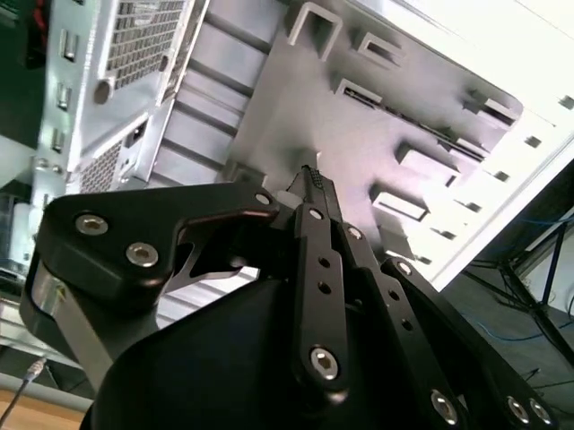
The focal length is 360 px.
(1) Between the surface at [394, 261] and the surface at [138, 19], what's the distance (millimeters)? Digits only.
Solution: 156
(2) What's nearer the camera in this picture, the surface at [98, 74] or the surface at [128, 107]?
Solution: surface at [98, 74]
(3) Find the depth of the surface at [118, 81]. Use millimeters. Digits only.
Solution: 173
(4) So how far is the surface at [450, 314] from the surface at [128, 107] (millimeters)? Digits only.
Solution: 196
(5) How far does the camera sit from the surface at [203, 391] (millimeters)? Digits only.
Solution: 59
